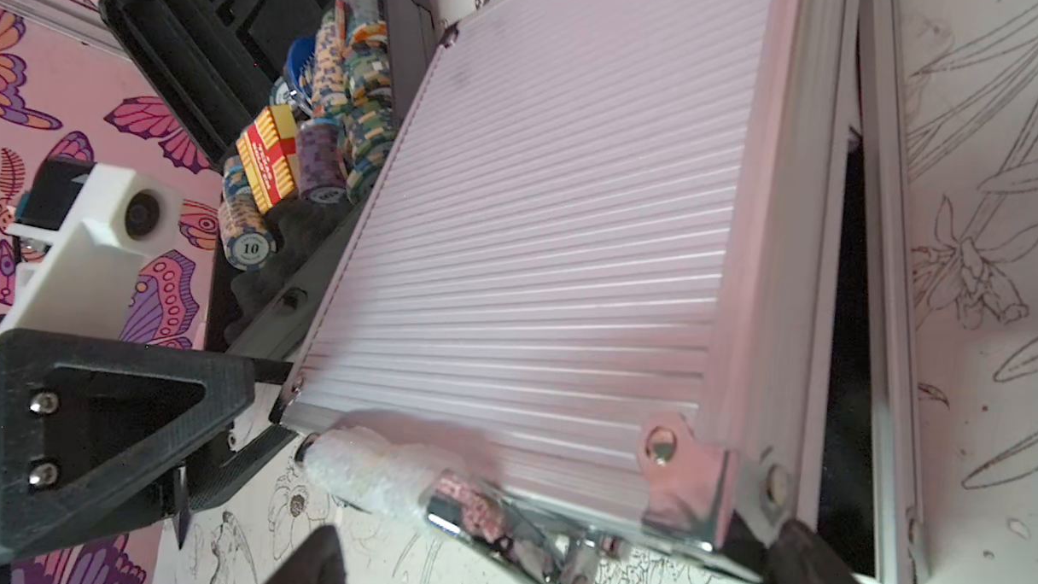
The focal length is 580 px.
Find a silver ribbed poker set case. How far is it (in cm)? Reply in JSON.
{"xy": [576, 314], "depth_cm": 15.1}
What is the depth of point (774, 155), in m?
0.131
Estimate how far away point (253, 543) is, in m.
0.467
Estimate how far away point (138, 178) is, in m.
0.243
